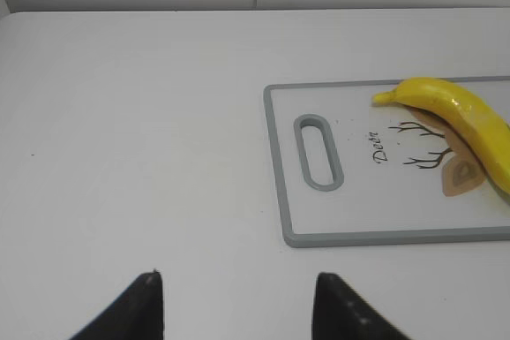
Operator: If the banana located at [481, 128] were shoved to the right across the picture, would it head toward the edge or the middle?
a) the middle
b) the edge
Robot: b) the edge
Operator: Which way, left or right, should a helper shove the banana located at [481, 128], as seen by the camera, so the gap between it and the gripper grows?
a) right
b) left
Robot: a) right
